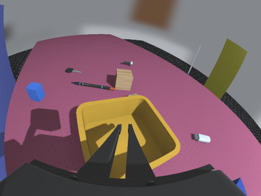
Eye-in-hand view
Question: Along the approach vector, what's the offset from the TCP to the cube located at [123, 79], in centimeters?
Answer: 10.5 centimeters

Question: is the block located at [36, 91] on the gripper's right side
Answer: no

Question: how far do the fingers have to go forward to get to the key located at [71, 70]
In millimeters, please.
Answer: 142 millimeters

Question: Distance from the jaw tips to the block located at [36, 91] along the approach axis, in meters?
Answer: 0.013 meters

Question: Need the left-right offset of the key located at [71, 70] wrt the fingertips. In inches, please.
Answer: 6.7 inches left

